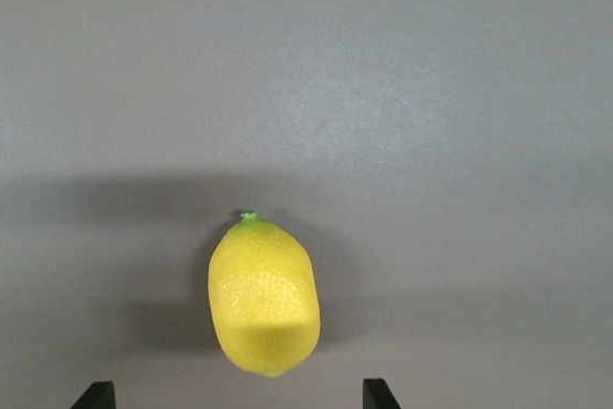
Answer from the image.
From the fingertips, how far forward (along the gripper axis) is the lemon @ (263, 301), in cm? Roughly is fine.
5 cm

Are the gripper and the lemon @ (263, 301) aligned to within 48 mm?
yes

